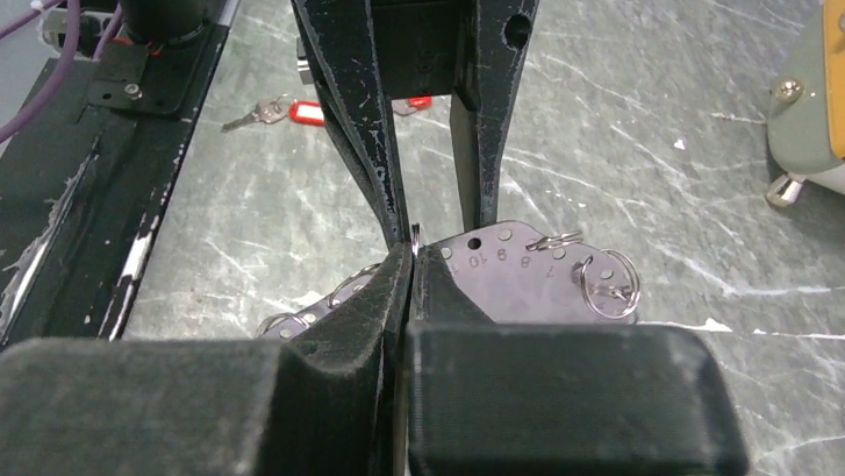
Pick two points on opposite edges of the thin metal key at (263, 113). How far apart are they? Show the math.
Physical size ≈ 5.4 cm
Opposite edges: (223, 125), (288, 106)
Apparent size = √((288 − 223)² + (125 − 106)²) = 68 px
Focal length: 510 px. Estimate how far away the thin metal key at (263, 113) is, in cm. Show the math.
Distance from the camera = focal length × physical size / apparent size = 510 × 5.4 / 68 = 40.5 cm
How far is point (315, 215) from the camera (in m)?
0.382
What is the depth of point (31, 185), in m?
0.352
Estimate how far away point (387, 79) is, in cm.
15.3
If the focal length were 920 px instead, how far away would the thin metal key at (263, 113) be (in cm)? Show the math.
Distance from the camera = focal length × physical size / apparent size = 920 × 5.4 / 68 = 73.1 cm
